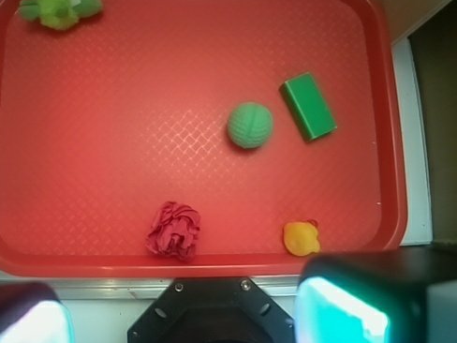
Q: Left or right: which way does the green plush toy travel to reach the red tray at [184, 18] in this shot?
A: right
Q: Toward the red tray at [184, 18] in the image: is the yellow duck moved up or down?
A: up
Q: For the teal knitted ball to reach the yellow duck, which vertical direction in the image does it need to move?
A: down
